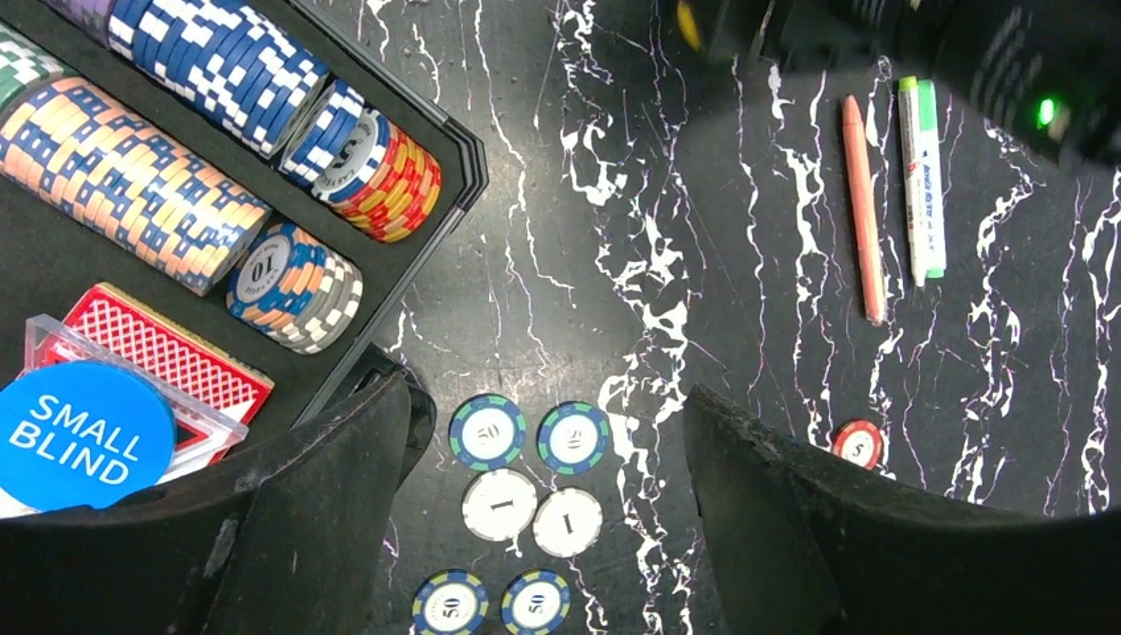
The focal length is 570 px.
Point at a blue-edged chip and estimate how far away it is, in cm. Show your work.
Pixel: (488, 422)
Opposite edges: (475, 468), (499, 395)
Size in the image = √((499 - 475)² + (468 - 395)²) = 77 px
True size ≈ 4.0 cm
Depth = focal length × true size / size in the image = 570 × 4.0 / 77 = 29.6 cm
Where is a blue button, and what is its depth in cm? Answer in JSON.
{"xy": [87, 420], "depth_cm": 17.5}
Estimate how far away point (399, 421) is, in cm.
14.5
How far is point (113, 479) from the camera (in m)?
0.18
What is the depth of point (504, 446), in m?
0.30
